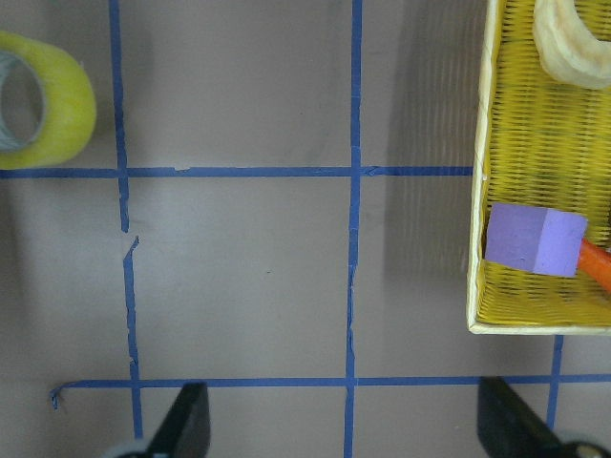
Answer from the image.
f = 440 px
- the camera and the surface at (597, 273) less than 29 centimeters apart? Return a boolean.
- false
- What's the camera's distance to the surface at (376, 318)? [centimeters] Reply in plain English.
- The estimated depth of the surface at (376, 318) from the camera is 48.9 centimeters.
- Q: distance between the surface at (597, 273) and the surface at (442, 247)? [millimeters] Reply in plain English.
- Measured point to point, the surface at (597, 273) and the surface at (442, 247) are 154 millimeters apart.
